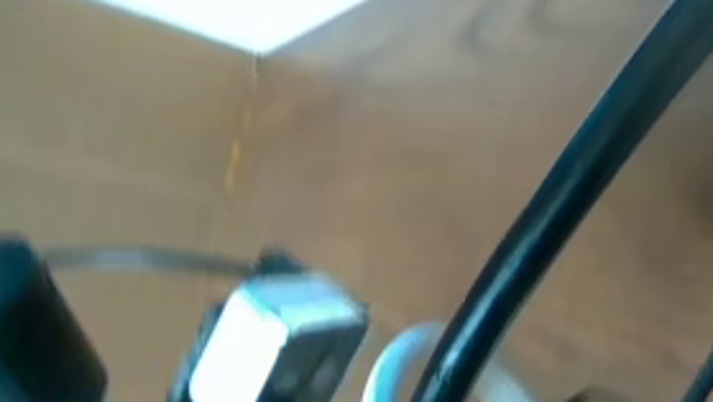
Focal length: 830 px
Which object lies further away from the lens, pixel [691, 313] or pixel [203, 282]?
pixel [203, 282]
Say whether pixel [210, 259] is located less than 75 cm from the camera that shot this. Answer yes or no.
No.
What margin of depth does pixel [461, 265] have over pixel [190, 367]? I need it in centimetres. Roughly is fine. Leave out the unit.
37
